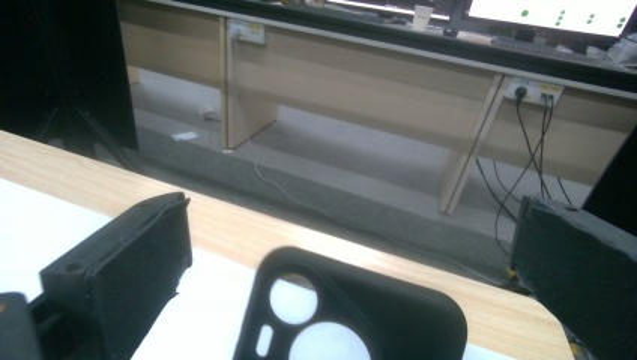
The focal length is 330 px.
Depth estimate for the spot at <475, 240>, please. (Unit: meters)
1.449 m
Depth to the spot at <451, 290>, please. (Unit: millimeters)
324 mm
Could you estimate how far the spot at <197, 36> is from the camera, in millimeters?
1509 mm
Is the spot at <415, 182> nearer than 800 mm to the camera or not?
no
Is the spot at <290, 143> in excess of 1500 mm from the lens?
yes
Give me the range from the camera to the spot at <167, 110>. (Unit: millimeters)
2124 mm
